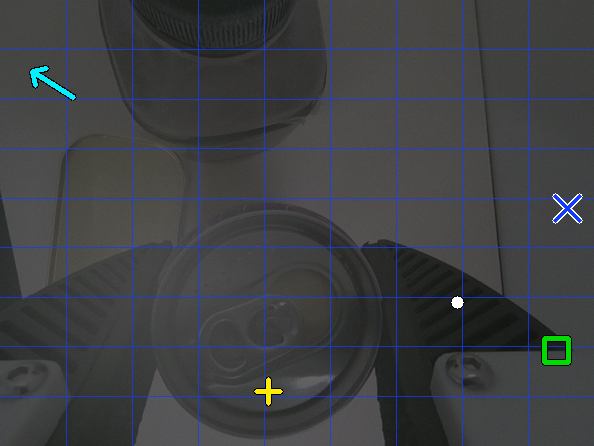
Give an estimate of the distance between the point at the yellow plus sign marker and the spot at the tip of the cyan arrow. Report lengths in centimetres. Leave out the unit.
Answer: 22.4
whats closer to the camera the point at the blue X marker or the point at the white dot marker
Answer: point at the white dot marker
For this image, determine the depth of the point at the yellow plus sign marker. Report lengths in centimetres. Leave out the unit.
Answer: 9.1
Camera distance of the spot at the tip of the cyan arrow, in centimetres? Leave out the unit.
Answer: 21.7
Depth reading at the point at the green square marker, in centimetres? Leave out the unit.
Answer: 7.2
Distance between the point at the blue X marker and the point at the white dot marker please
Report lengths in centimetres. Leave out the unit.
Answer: 17.5
